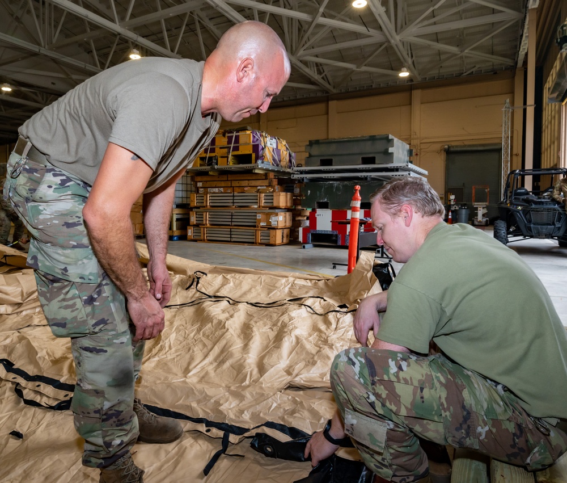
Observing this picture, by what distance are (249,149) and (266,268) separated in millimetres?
4341

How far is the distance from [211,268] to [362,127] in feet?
45.4

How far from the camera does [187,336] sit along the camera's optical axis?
110 inches

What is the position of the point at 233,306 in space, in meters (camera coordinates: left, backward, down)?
(0.42, -3.22, 0.55)

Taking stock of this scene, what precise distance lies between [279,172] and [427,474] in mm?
9069

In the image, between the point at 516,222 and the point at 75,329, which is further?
the point at 516,222

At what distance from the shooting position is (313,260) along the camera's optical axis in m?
6.67

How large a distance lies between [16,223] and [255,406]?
6.74 meters

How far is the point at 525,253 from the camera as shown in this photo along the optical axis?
24.2ft

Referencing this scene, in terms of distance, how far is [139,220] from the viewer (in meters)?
10.8

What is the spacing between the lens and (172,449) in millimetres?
1696

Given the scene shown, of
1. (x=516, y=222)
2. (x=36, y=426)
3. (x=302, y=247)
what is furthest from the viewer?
(x=302, y=247)

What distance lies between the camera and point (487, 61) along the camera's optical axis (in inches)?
545

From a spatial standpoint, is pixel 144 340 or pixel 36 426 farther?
pixel 36 426

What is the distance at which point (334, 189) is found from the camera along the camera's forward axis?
823 centimetres

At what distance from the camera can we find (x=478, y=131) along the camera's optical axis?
48.7 feet

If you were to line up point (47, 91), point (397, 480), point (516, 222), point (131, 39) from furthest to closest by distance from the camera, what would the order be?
point (47, 91) → point (131, 39) → point (516, 222) → point (397, 480)

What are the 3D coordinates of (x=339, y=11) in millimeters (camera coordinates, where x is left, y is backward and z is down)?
(-1732, -11797, -7139)

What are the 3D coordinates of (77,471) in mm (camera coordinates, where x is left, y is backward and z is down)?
(843, -1557, 942)

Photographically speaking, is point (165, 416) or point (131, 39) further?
point (131, 39)

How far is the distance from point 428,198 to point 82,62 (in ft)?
50.9

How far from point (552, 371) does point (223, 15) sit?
42.9 feet

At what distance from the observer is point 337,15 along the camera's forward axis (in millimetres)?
10781
